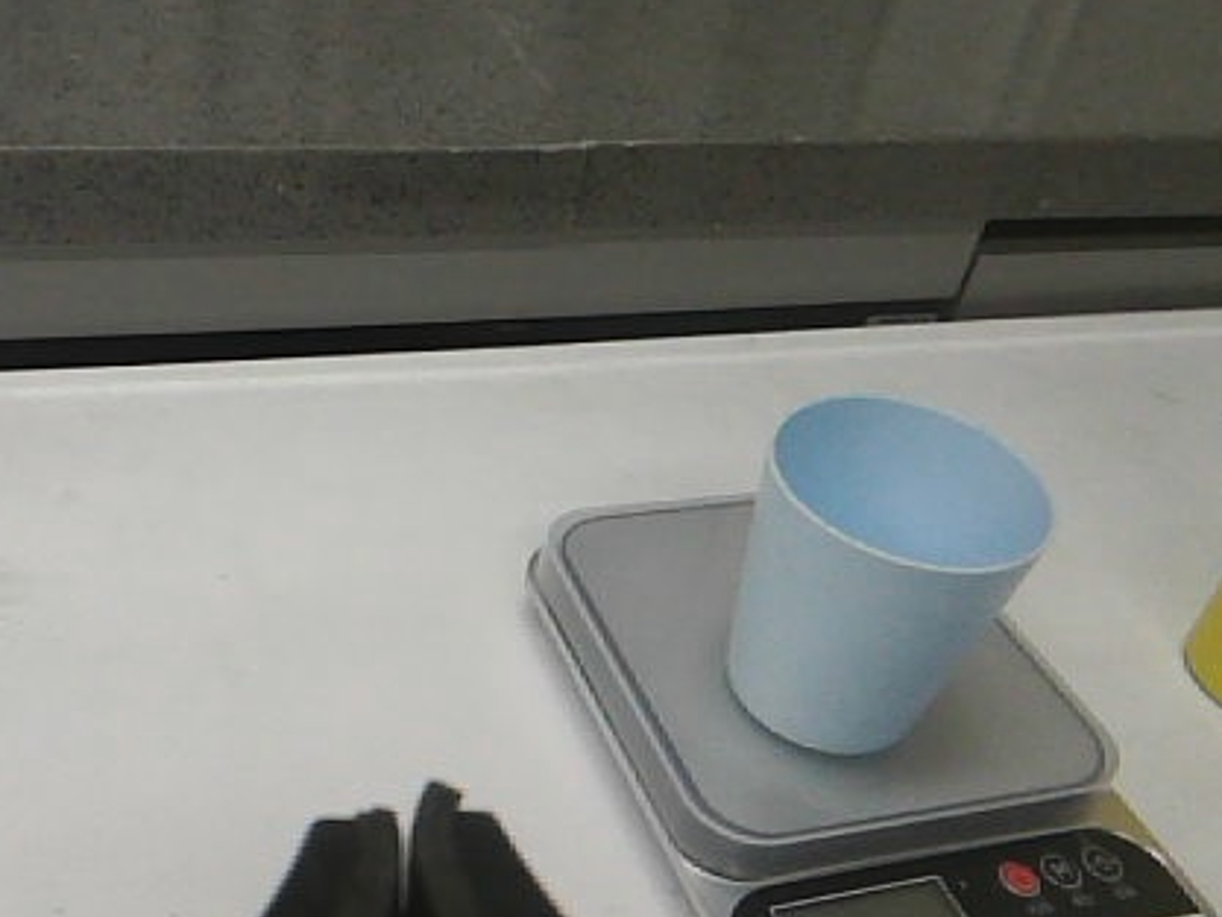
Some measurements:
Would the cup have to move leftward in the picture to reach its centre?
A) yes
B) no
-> A) yes
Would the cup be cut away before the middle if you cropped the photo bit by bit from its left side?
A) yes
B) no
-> B) no
